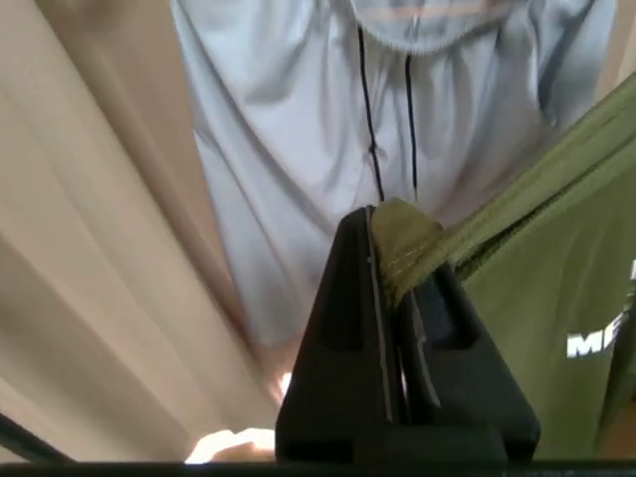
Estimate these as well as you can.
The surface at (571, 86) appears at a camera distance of 0.394 metres.
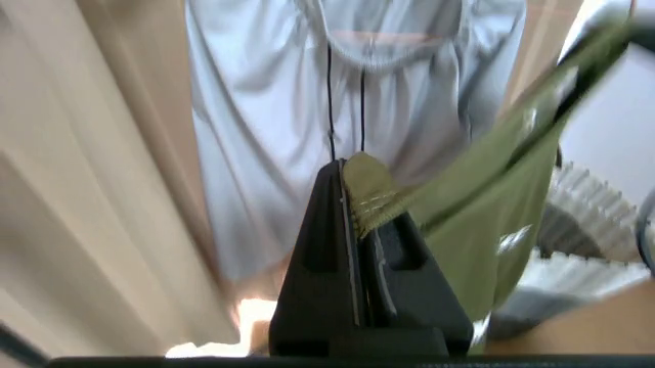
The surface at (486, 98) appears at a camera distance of 0.420 metres.
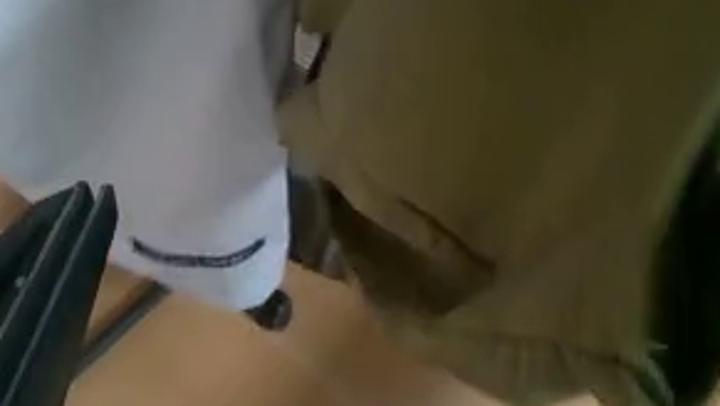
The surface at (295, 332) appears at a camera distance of 0.905 metres.
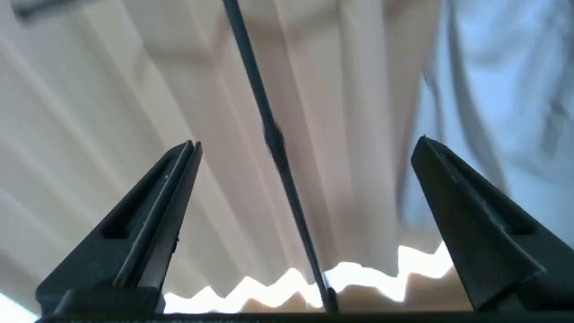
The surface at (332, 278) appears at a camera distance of 1.157 metres.
